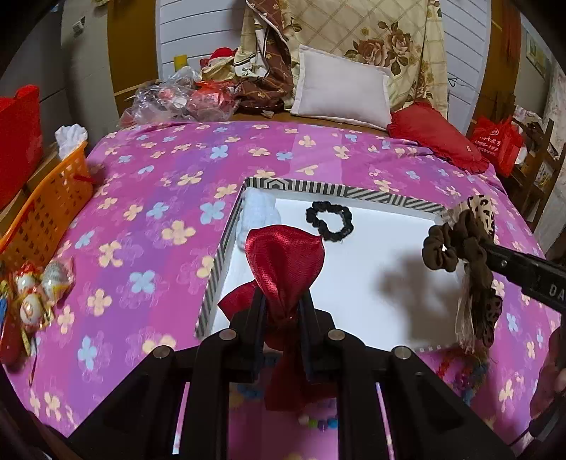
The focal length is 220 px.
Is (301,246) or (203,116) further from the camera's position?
(203,116)

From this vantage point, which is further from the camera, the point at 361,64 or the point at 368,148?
the point at 361,64

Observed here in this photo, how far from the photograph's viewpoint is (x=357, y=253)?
0.261m

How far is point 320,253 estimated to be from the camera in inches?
4.35

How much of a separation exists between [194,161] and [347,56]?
0.837m

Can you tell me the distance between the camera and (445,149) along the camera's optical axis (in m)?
0.528

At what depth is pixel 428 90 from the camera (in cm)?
64.5

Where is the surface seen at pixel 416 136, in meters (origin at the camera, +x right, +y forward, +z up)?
(0.453, 0.581, 0.344)

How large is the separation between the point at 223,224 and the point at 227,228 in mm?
53

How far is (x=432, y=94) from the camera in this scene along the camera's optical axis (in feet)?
2.146

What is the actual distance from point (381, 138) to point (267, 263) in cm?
58.7

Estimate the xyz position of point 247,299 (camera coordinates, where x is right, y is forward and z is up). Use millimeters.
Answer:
(-23, 131, -39)

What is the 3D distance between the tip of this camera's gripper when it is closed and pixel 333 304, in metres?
0.107

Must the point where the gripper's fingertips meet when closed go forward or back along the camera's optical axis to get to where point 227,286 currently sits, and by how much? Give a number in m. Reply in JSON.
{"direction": "forward", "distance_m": 0.094}

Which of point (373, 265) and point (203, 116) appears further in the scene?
point (203, 116)

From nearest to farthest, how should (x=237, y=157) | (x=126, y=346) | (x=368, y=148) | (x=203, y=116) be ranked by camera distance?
1. (x=126, y=346)
2. (x=237, y=157)
3. (x=368, y=148)
4. (x=203, y=116)

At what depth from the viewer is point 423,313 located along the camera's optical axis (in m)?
0.208

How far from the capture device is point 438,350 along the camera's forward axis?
17.5 centimetres

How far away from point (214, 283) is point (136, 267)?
0.412 ft

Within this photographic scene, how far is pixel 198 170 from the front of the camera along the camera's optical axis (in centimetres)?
37.6

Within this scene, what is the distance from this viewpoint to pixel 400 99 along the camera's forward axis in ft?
2.375

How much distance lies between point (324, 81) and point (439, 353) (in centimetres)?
89.3

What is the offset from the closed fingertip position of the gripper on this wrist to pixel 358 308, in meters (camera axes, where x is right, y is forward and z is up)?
(0.080, 0.084, -0.040)

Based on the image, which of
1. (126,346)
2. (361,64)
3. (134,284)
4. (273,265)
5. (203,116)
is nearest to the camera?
(273,265)

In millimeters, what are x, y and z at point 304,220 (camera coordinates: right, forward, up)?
(29, 293, 23)

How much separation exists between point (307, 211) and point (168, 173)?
0.282m

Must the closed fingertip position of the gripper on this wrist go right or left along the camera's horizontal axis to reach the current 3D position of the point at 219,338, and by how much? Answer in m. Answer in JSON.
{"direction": "left", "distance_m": 0.024}
